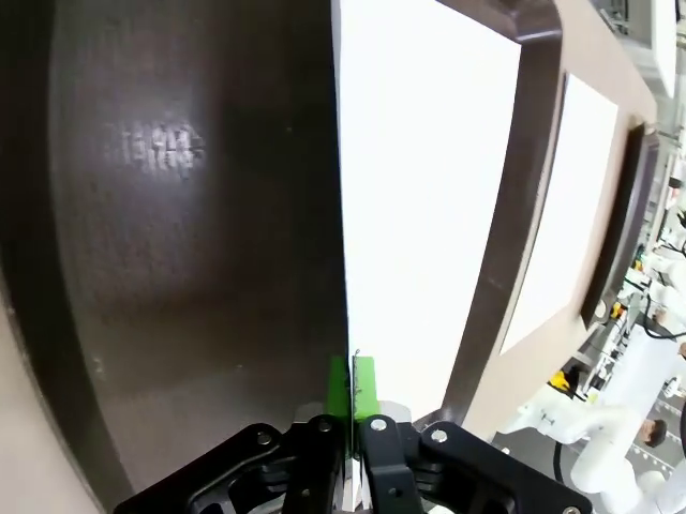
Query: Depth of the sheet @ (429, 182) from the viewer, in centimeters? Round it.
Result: 20 cm
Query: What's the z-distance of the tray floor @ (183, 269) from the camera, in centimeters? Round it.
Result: 14 cm
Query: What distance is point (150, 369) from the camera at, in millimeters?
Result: 140 mm
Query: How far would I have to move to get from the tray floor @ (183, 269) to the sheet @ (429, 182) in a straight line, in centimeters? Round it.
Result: 13 cm
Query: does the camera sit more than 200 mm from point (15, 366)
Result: no
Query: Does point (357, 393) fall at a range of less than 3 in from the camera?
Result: no
